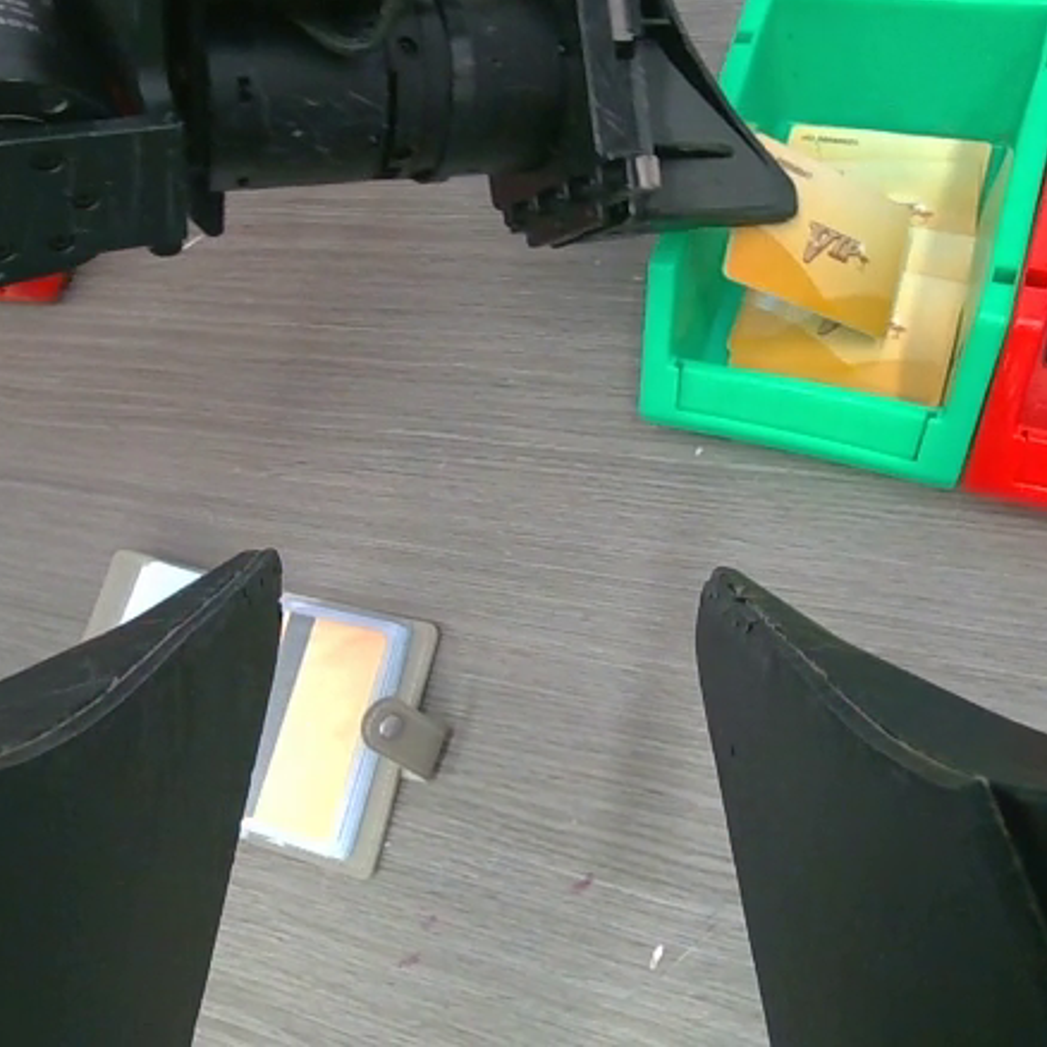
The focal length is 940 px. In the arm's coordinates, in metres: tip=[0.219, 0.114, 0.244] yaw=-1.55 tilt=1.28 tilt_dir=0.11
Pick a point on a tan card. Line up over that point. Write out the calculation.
Tan card: pixel (828, 259)
Spot straight below the gripper: (673, 746)
Gap right in the picture: about 0.075 m
Gap up in the picture: about 0.167 m
Picture right, in the arm's axes = (cos(yaw), sin(yaw)) = (cos(-1.55), sin(-1.55)) = (0.021, -1.000)
Picture up, in the arm's axes = (-sin(yaw), cos(yaw)) = (1.000, 0.021)
Move = gap right * picture right + gap up * picture up = 0.075 * (0.021, -1.000) + 0.167 * (1.000, 0.021) = (0.169, -0.071) m
Target = tip + move = (0.219, 0.114) + (0.169, -0.071) = (0.388, 0.043) m
Distance to move = sqrt(0.169^2 + (-0.071)^2) = 0.183 m
Lined up before the move (within 0.02 m)? 0.183 >= 0.02, so no
